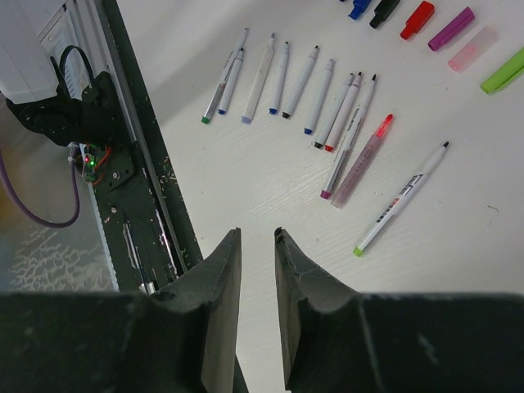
Sideways, where's the pale pink translucent cap seen at column 483, row 41 compared to the fingertips, in metres? Use signs: + is right.
Answer:
+0.199
distance gripper fingertips→the lime-green cylindrical cap seen at column 510, row 71, in metres?
Answer:
0.269
The gripper needs to line up with the red cap seen at column 422, row 14; what side-to-side move does that take, in metres? Count right as positive.
Answer:
+0.154
how far in front of the tool tip is the magenta cap seen at column 464, row 18, along the approach
[metres]
Answer:
0.219
